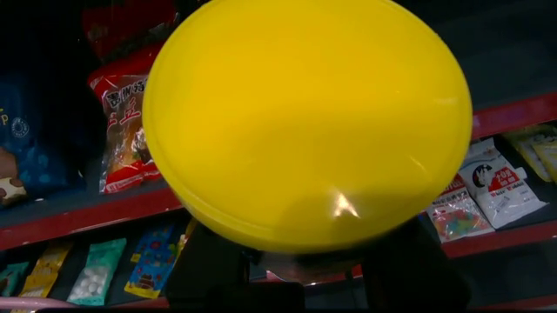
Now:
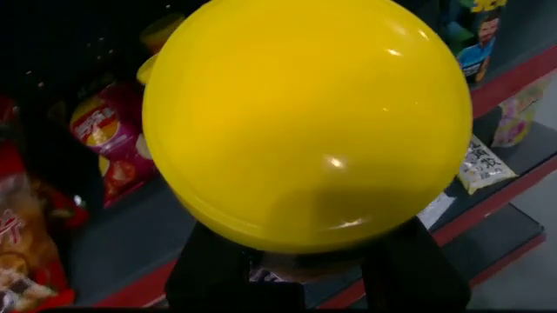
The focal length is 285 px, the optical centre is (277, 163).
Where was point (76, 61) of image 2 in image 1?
out of view
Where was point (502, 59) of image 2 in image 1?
out of view
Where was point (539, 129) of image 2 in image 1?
out of view
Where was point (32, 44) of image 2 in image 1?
out of view
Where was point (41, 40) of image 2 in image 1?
out of view
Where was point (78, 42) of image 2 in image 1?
out of view
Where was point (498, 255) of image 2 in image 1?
out of view
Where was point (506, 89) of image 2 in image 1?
out of view
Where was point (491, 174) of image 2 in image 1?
out of view
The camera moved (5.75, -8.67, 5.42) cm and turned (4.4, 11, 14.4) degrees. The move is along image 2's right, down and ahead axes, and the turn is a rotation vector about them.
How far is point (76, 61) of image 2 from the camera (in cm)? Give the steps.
Same point in image 1: out of view, so can't triangulate
Depth ≈ 48.2 cm
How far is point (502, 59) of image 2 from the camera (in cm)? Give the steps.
Same point in image 1: out of view, so can't triangulate
Depth ≈ 43.0 cm
